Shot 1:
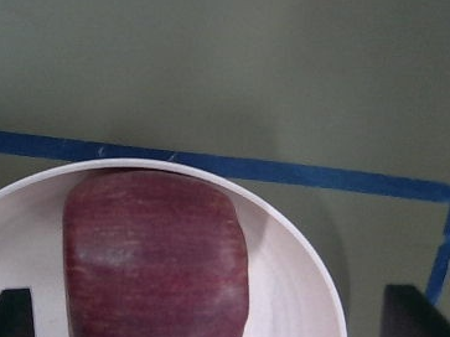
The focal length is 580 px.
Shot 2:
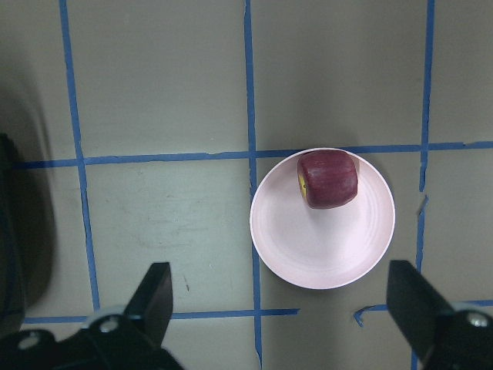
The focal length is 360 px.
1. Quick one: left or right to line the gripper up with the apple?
Right.
